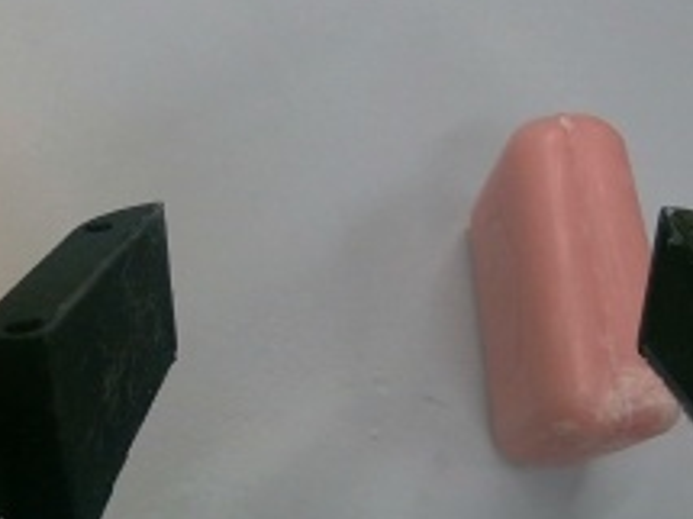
### From the viewpoint of this shot, is the point at (259, 456) under 13 centimeters away?
No

### The point at (294, 1) is how far from the camera?
24.3 centimeters

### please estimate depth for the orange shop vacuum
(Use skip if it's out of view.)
skip

### Seen from the camera, which is farther off, the point at (643, 137) or the pink bar? (Use skip if it's out of view.)
The point at (643, 137)

